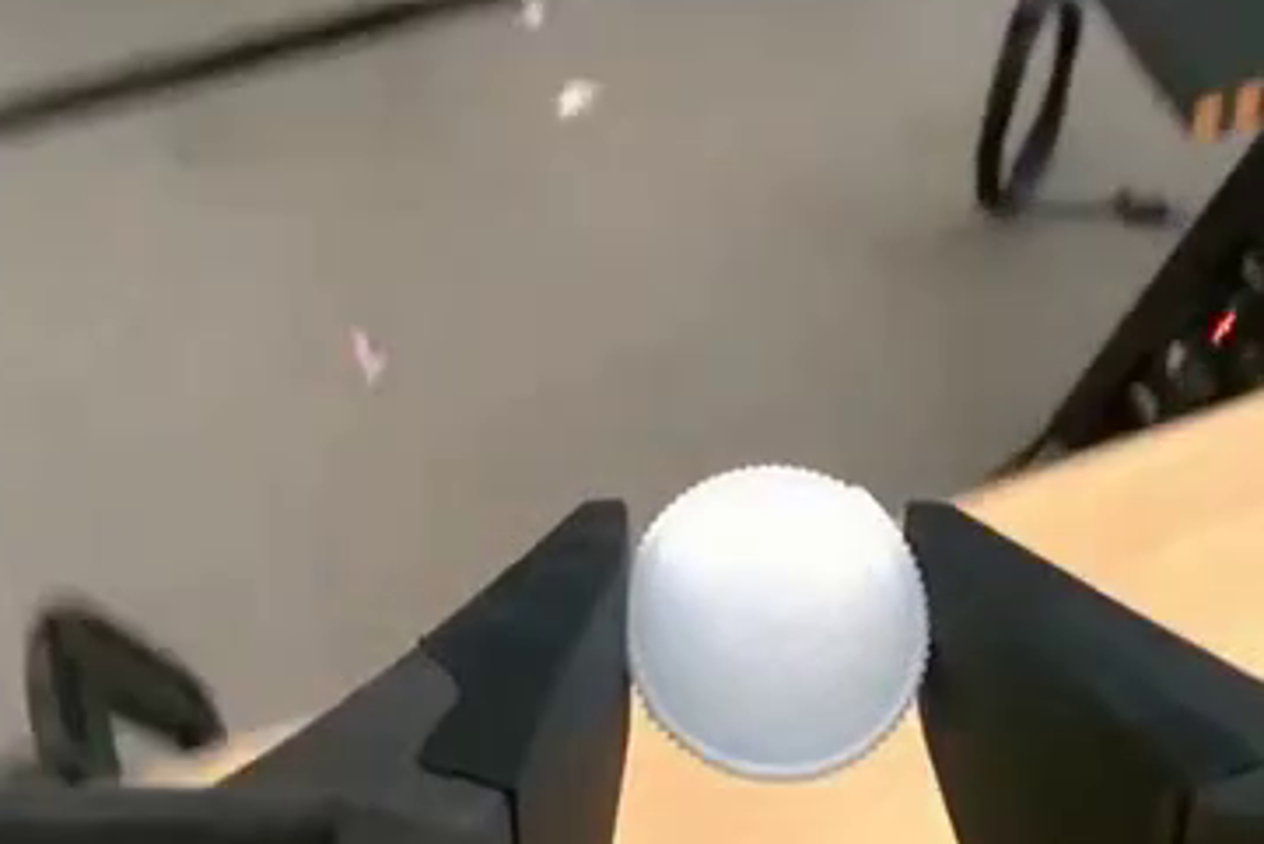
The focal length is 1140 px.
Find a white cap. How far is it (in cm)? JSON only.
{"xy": [775, 618], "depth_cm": 9.6}
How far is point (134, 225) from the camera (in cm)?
149.8
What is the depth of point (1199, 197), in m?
1.52
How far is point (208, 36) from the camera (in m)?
1.65
